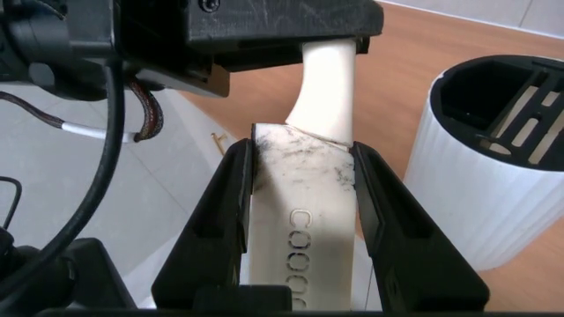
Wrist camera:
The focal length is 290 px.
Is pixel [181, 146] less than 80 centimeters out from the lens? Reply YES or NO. NO
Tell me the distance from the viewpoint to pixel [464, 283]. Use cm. 7.1
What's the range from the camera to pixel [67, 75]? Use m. 0.154
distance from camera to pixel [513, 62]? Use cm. 27.1
